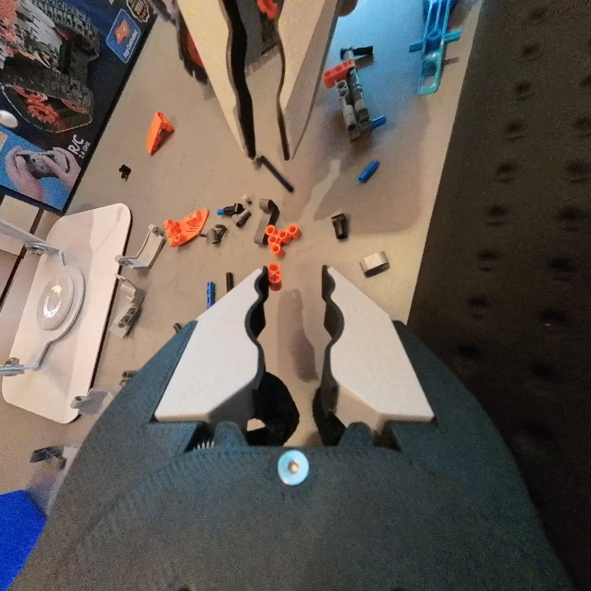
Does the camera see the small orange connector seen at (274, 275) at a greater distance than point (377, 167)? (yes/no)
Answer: no
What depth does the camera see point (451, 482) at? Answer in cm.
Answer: about 5.0 cm
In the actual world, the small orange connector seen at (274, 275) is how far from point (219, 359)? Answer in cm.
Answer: about 7.2 cm
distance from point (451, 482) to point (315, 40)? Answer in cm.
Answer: about 15.5 cm
